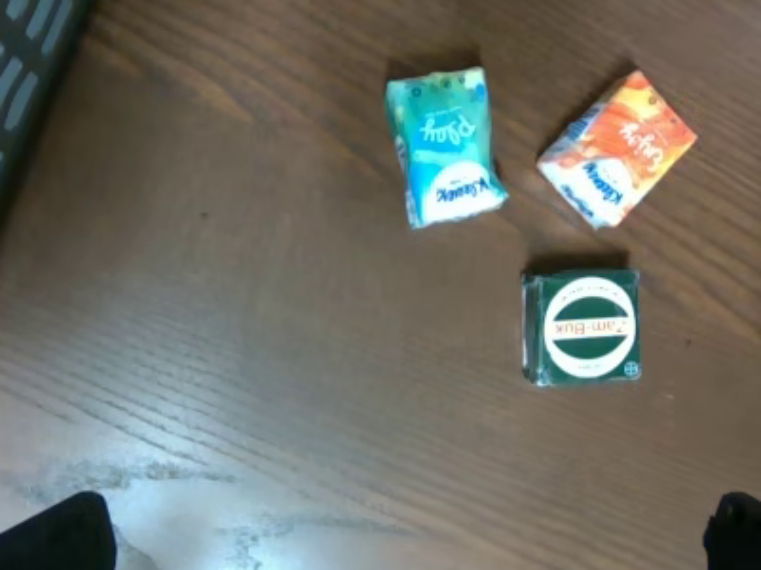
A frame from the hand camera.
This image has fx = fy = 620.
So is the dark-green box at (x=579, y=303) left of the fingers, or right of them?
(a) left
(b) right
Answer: (b) right
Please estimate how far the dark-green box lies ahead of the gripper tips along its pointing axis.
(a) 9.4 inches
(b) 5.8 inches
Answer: (a) 9.4 inches
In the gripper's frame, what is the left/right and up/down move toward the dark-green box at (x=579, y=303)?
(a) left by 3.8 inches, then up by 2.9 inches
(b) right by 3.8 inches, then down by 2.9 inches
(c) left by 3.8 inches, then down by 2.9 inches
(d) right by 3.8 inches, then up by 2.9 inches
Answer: (b) right by 3.8 inches, then down by 2.9 inches
